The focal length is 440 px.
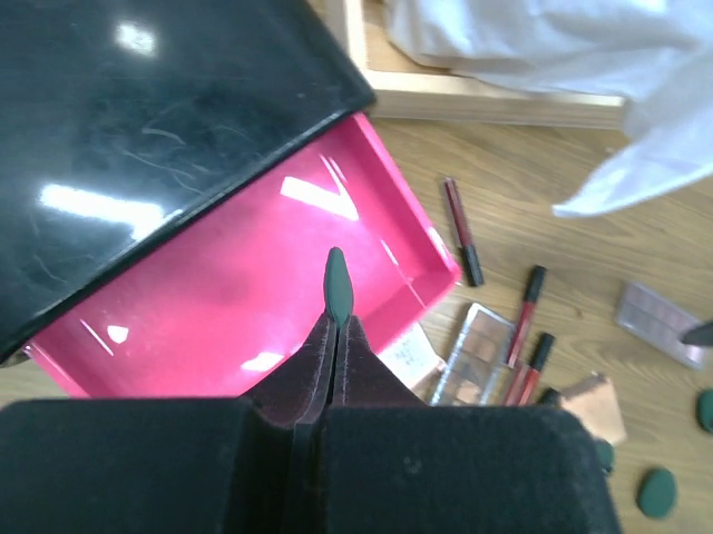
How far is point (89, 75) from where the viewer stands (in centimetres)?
15.5

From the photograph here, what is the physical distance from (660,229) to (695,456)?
256 mm

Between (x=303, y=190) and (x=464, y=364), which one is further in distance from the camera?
(x=464, y=364)

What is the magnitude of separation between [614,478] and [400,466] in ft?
1.723

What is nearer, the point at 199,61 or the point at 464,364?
the point at 199,61

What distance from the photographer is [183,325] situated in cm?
20.9

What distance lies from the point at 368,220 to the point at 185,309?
105mm

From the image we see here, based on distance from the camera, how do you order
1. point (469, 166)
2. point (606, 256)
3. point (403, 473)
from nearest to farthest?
point (403, 473), point (469, 166), point (606, 256)

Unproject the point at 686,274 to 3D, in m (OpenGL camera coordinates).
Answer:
(0.379, -0.002, -0.499)

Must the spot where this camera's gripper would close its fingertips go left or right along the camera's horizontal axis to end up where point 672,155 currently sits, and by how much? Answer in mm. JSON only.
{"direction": "right", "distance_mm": 170}

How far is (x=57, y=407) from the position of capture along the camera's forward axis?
0.111 feet

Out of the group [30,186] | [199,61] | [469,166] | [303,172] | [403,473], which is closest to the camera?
[403,473]

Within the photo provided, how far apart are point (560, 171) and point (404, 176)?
17.9 centimetres

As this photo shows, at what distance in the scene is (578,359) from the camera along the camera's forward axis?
0.440 metres

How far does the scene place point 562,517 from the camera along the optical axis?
0.028 metres

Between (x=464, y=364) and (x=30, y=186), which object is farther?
(x=464, y=364)

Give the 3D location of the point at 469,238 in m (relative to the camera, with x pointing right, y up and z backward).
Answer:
(0.101, 0.031, -0.398)

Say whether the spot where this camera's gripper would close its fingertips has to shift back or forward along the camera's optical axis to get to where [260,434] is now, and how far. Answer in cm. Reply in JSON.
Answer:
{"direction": "back", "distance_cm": 10.8}

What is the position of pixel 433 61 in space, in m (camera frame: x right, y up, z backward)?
(0.065, 0.185, -0.380)

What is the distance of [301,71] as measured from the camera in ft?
0.586

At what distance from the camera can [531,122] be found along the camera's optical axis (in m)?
0.437

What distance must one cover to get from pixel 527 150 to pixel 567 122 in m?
0.054

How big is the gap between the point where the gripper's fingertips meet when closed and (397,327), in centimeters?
7.8

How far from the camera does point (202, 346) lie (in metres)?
0.213

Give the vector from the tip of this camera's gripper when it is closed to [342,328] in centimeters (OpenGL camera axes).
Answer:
(0.1, 0.2, 1.7)

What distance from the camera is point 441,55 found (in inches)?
14.23

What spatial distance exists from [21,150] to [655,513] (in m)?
0.594
